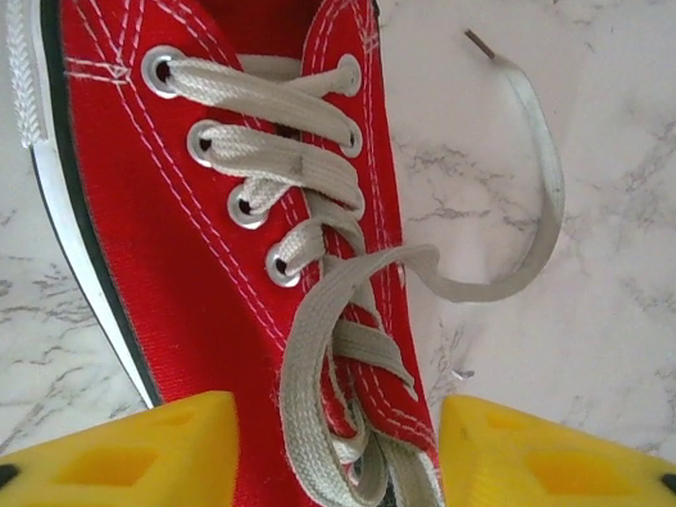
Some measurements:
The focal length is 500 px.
- which one is more distant point (672,37) or point (485,410)
- The more distant is point (672,37).
- From this vantage point, how far off is the shoe located at (184,213) (cm)?
- Estimated at 11.1 centimetres.
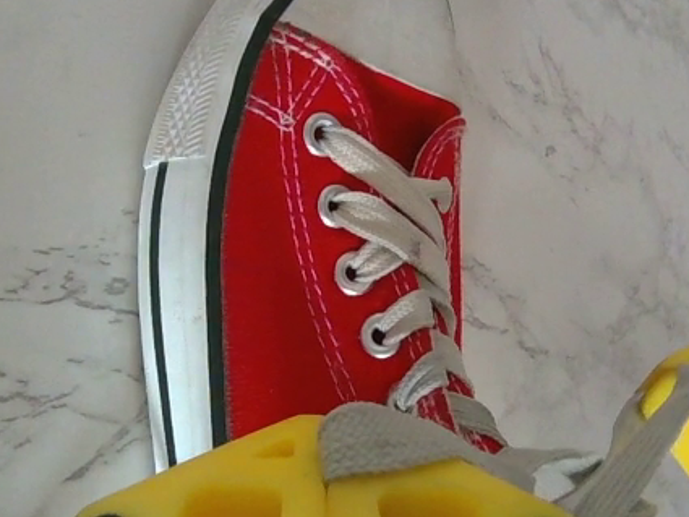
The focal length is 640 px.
- which one is more distant point (362,208) or point (568,127)
- The more distant is point (568,127).
- From this vantage point, how far off is the shoe located at (292,242) (cm)?
- Estimated at 13.9 centimetres.
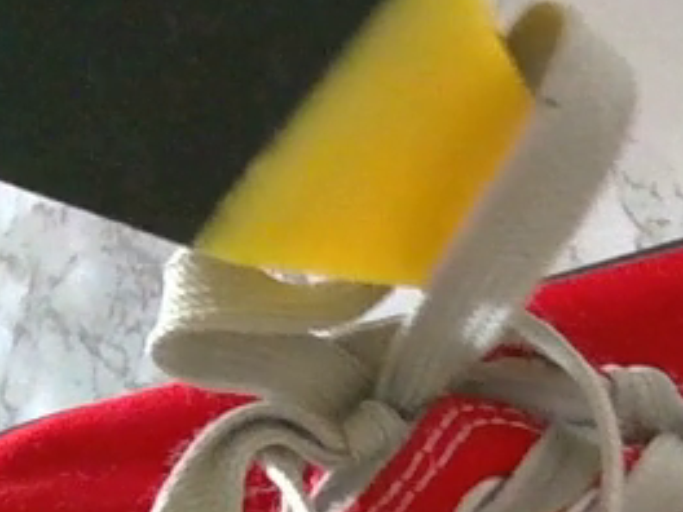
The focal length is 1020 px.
- which one is more distant point (381,60) or the knot located at (368,396)
- The more distant is the knot located at (368,396).
- From this vantage point, how far off is point (420,257) (cm)?
- Estimated at 10.1 centimetres.
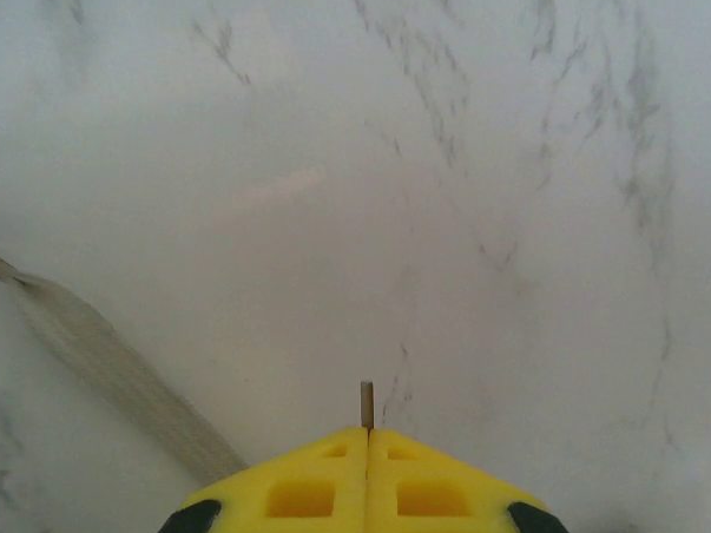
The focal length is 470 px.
- which one is more distant point (596,442) or point (204,61)
- The more distant is point (596,442).
- From this vantage point, how far off is point (397,258) (cm)?
- Estimated at 12.0 centimetres.
